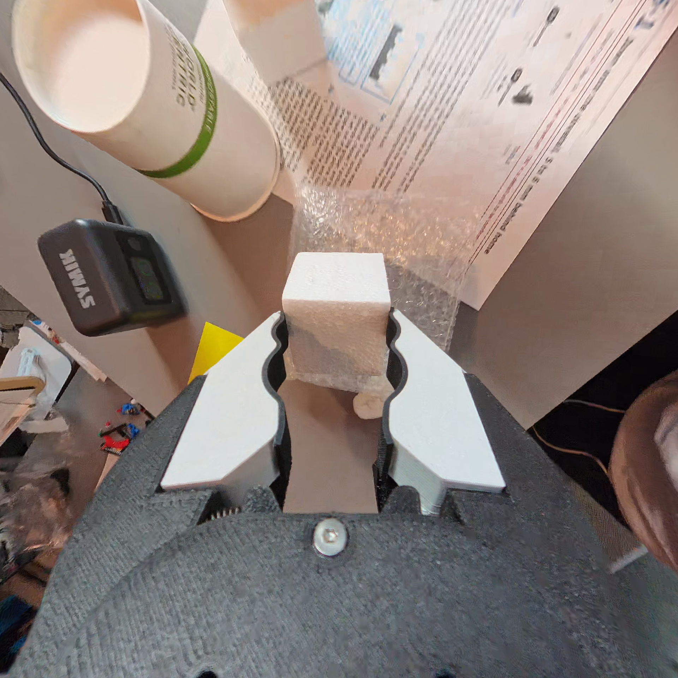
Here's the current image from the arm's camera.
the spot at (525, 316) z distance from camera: 21.0 cm
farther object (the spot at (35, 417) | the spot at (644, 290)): the spot at (35, 417)
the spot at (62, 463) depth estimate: 76.8 cm
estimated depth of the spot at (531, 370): 21.7 cm
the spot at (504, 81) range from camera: 18.6 cm
